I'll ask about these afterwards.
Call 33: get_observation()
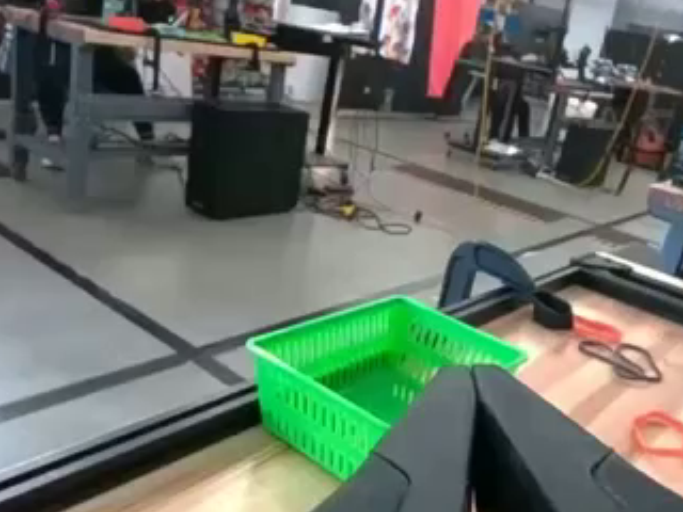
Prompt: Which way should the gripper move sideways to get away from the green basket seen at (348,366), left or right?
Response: right

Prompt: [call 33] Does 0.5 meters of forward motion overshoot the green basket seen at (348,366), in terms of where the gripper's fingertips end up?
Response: Yes

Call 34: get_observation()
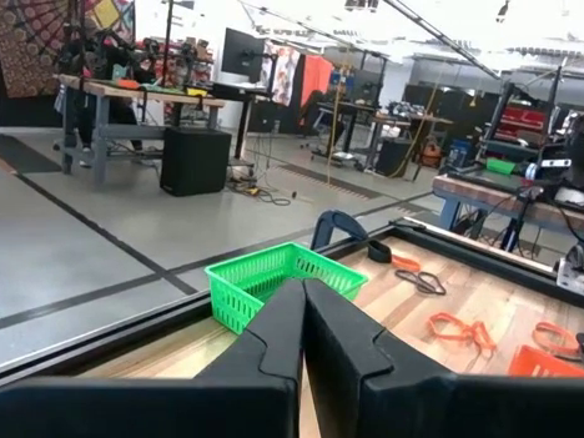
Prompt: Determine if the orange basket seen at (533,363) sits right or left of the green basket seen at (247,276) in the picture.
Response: right

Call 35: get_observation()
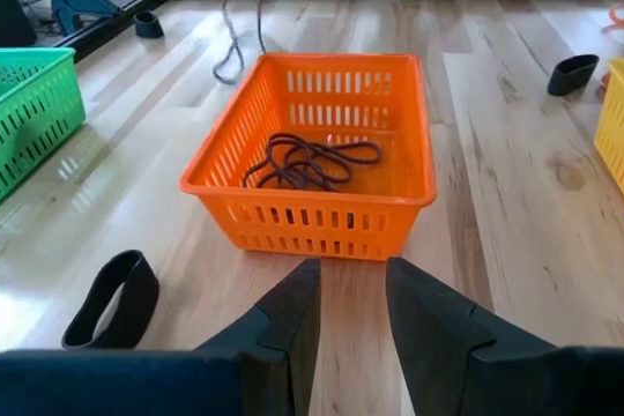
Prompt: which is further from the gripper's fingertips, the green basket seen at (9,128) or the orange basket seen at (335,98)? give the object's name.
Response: green basket

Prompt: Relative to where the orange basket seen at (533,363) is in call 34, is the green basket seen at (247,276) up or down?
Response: up

